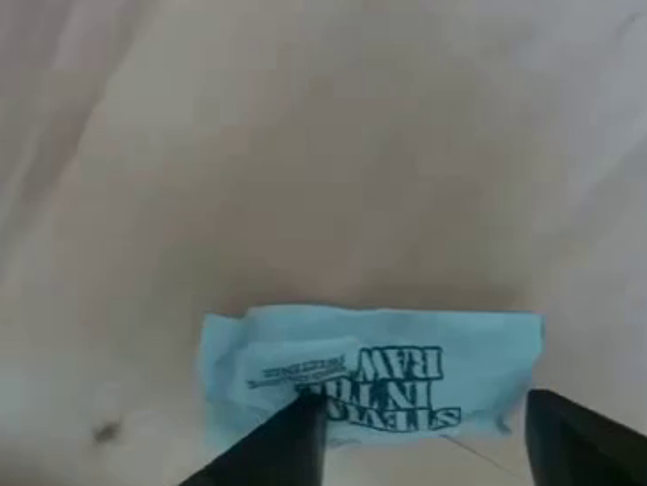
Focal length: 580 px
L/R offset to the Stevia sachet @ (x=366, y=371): 1 centimetre left
